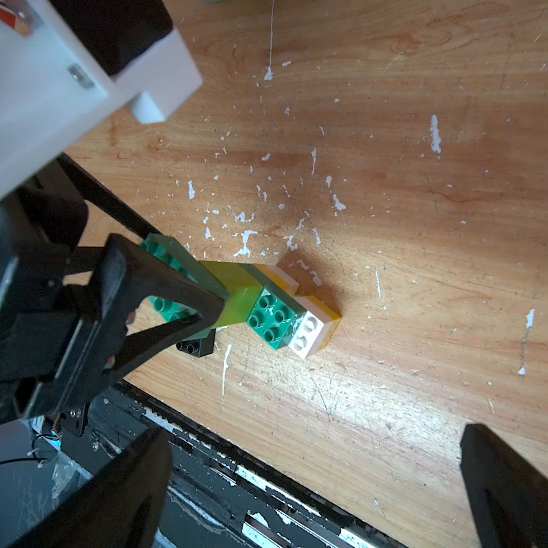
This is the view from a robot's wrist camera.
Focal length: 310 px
Operator: How far is the giraffe seen at x=270, y=308 displaced sideways from the gripper fingers? Use a full sentence.
Robot: The TCP must translate sideways to align with the giraffe seen at x=270, y=308, by 3.4 centimetres left.
Operator: how far is the giraffe seen at x=270, y=308 in front of gripper along the direction its pointing
Use a full sentence.
Robot: For the fingertips to be even with the giraffe seen at x=270, y=308, the arm must advance 12.6 centimetres.
